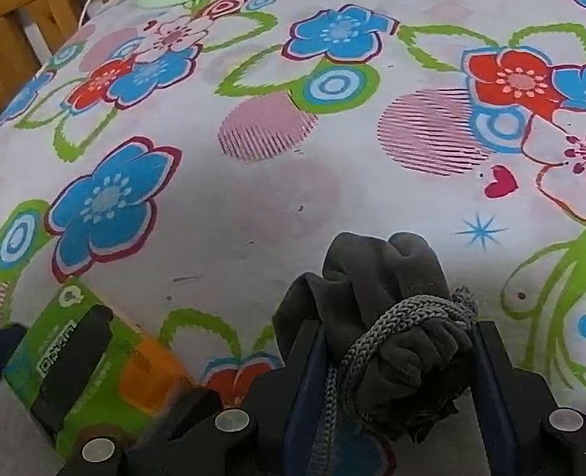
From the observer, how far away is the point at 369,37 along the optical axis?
0.880 feet

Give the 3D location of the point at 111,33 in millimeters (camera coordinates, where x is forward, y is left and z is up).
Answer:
(393, 191, 195)

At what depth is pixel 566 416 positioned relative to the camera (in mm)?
68

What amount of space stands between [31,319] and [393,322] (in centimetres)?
18.0

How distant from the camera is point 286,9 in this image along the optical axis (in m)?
0.322

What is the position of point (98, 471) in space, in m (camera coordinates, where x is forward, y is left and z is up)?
(0.070, 0.038, -0.042)

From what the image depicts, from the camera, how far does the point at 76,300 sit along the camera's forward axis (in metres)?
0.158

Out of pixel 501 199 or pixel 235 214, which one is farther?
pixel 235 214

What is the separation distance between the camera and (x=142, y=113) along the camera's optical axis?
0.275 metres

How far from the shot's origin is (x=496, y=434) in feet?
0.253

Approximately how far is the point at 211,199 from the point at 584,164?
0.560 feet

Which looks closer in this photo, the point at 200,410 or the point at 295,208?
the point at 200,410

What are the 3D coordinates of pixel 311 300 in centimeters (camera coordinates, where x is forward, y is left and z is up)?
(13.0, -0.5, -1.8)

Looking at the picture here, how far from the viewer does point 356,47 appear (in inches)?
10.38

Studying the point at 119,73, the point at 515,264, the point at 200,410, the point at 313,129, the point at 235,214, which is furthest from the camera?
the point at 119,73

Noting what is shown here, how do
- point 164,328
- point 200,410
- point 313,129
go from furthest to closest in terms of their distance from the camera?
point 313,129 → point 164,328 → point 200,410

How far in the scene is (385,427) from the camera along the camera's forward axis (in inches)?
4.41

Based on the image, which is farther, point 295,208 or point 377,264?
point 295,208

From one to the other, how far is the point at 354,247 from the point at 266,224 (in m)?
0.064

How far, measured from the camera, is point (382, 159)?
0.648ft

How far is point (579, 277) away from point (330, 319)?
9.4 centimetres

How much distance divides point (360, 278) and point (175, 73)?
0.776ft

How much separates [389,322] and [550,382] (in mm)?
63
